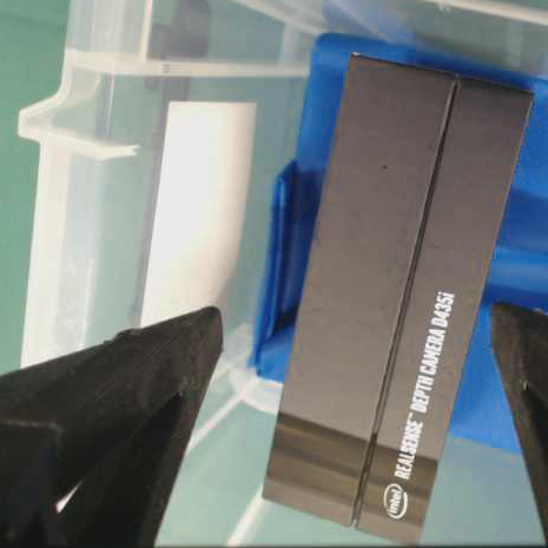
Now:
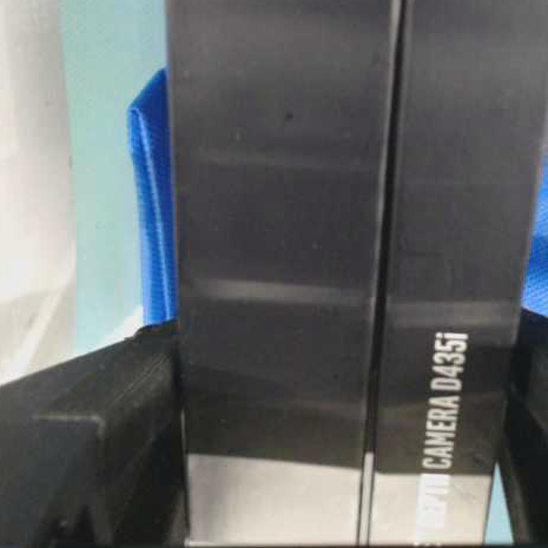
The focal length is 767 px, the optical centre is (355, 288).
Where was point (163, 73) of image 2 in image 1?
[294, 162]
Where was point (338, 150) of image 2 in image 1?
[411, 195]
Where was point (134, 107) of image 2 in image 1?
[279, 178]
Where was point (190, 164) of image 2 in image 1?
[338, 197]
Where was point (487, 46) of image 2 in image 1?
[483, 152]
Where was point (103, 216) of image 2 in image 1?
[250, 242]
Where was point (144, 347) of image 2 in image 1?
on the gripper
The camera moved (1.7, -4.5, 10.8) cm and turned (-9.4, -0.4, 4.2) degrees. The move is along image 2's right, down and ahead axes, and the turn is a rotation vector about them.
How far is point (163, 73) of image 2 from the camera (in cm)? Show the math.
Match in image 1: (294, 162)
Lens distortion: small
Corrected for the turn = (294, 162) rotated by (9.4, 0.4, -4.2) degrees = (283, 33)
Shift in x = 283 - 163 = 120 px
Pixels from centre = 283 - 355 = -72 px
Depth = (focal length * move right - pixels from centre * move ahead) / shift = (767 * 1.7 - (-72) * 10.8) / 120 = (1303.9 - (-777.6)) / 120 = 2081.5 / 120 = 17.3 cm
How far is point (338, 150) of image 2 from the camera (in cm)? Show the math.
Match in image 1: (411, 195)
Lens distortion: small
Corrected for the turn = (411, 195) rotated by (9.4, 0.4, -4.2) degrees = (406, 59)
Shift in y = 59 - 150 = -91 px
Pixels from centre = 59 - 288 = -229 px
Depth = (focal length * move down - pixels from centre * move ahead) / shift = (767 * (-4.5) - (-229) * 10.8) / (-91) = (-3451.5 - (-2473.2)) / (-91) = -978.3 / (-91) = 10.8 cm
